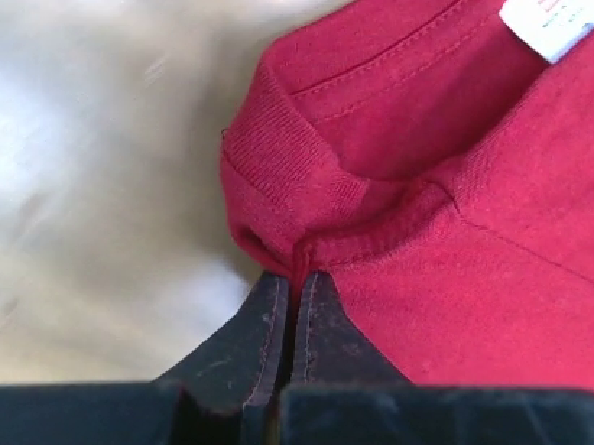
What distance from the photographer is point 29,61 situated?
0.443 feet

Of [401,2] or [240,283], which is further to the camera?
[240,283]

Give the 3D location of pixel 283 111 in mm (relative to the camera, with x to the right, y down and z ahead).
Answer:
(-3, -27, 138)

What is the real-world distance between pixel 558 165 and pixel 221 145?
0.096m

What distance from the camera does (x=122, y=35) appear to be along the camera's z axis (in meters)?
0.137

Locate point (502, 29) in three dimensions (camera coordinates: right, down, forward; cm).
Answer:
(5.6, -5.2, 15.0)

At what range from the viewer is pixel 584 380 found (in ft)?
0.647

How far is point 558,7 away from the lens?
0.149 meters

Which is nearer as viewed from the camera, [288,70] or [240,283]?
[288,70]

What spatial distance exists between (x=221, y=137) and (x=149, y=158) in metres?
0.019

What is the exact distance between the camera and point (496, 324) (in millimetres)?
179

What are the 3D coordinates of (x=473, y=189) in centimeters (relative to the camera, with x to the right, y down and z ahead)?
(4.8, -0.9, 15.2)

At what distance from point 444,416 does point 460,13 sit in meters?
0.136

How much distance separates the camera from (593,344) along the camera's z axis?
0.191 metres

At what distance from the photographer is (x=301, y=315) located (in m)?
0.108

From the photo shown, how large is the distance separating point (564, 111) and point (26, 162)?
0.144 m

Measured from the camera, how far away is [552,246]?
0.169 metres

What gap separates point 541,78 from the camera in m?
0.151

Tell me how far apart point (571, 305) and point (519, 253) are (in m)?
0.033

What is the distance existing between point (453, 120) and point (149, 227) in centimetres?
8.8
